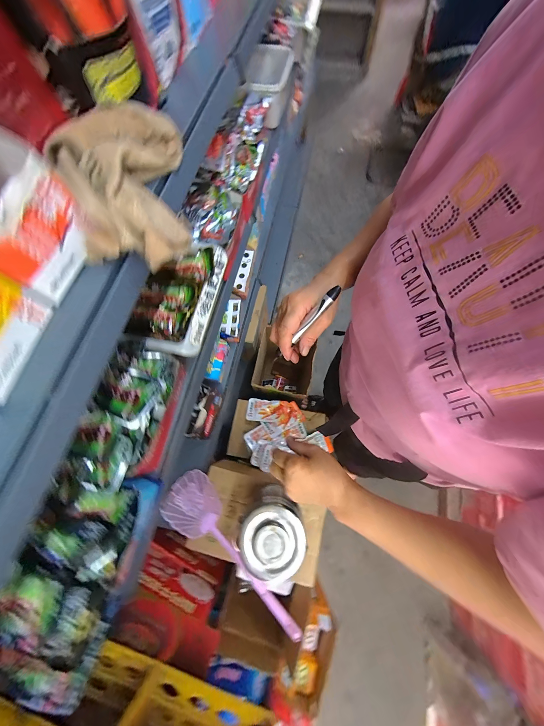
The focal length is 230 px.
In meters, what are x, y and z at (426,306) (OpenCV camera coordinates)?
(0.131, -0.048, 0.195)

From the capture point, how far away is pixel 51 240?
0.673ft

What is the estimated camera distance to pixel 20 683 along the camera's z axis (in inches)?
9.94

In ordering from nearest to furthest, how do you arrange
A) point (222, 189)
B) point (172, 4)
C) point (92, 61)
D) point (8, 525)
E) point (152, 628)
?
point (8, 525) → point (92, 61) → point (172, 4) → point (152, 628) → point (222, 189)

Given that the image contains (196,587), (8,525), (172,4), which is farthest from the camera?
(196,587)

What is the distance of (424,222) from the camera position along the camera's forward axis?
0.203 metres

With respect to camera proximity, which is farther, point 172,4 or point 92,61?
point 172,4

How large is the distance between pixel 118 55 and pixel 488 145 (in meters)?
0.371

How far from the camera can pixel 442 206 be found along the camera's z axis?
18.8 cm

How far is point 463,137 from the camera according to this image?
17.1 cm

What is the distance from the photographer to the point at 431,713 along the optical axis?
0.827 metres

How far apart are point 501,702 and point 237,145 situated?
1777 mm

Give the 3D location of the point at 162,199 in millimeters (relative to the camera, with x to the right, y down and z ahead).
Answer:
(-134, -199, 280)

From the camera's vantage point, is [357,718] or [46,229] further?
[357,718]

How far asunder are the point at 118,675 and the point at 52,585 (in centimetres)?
24.8

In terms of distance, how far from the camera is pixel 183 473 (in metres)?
0.673

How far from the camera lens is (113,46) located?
237 millimetres

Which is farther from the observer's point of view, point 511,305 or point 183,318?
point 183,318

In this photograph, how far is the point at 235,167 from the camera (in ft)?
1.984

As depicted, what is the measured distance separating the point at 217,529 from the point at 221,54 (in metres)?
1.116

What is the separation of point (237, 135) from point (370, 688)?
190.5cm

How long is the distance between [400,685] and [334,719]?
10.70 inches

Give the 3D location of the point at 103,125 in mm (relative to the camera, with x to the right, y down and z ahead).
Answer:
(-181, -254, 246)
